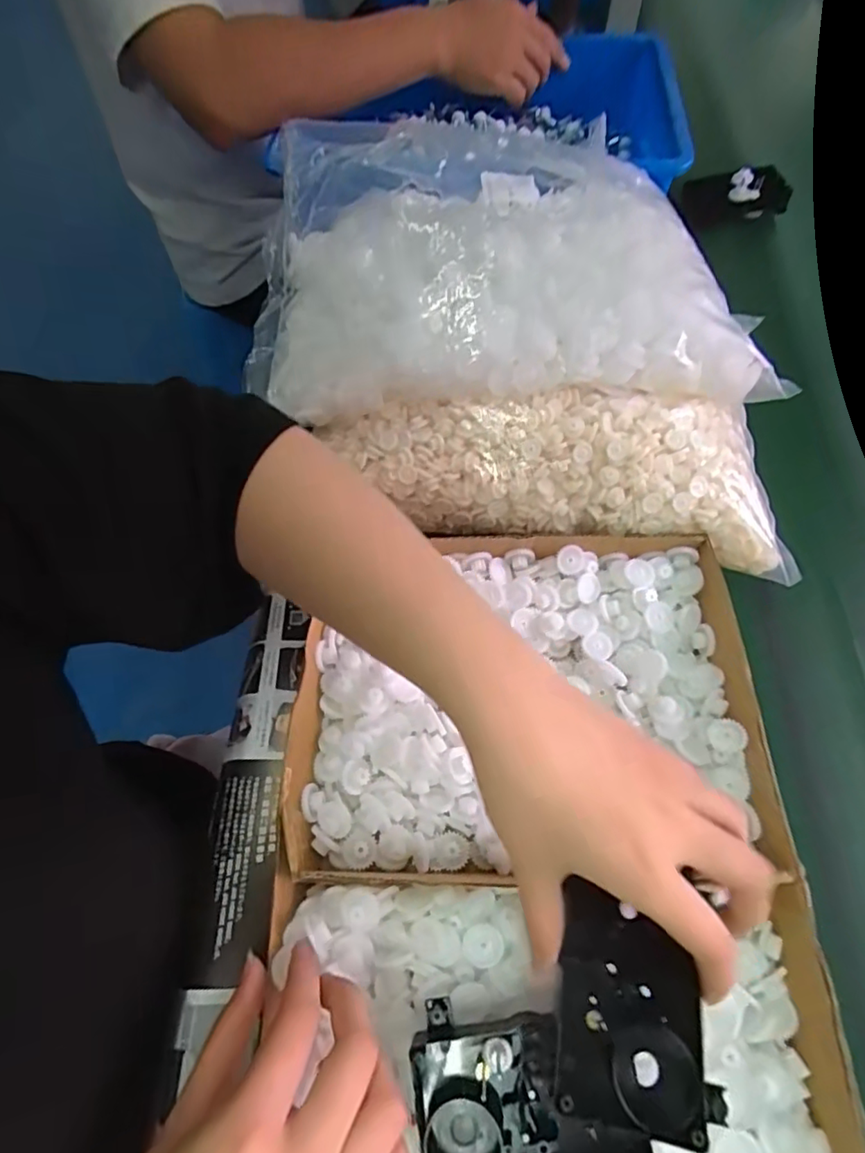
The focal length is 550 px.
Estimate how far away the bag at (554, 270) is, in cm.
39.9
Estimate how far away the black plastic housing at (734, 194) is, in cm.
60.3
